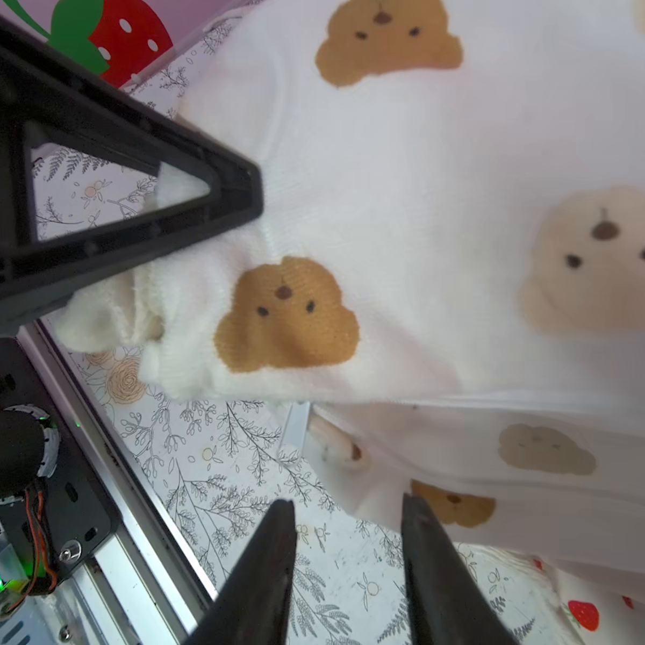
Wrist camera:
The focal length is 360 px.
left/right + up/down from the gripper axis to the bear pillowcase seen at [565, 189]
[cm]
right: 5.9 centimeters, up: 7.4 centimeters
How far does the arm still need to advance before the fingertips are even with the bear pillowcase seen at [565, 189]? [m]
approximately 0.041 meters
